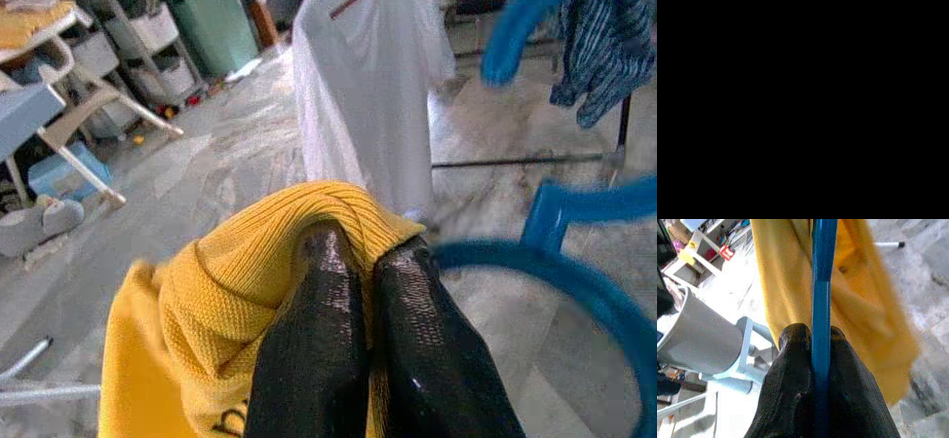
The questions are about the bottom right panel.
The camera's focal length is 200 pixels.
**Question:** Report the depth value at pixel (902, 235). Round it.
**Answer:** It's 1.03 metres away.

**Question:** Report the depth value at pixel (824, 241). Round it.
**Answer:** It's 0.07 metres away.

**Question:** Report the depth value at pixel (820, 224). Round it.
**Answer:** It's 0.07 metres away.

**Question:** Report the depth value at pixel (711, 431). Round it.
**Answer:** It's 1.16 metres away.

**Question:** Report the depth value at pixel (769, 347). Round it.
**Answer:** It's 1.21 metres away.

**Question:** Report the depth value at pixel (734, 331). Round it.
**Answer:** It's 0.90 metres away.

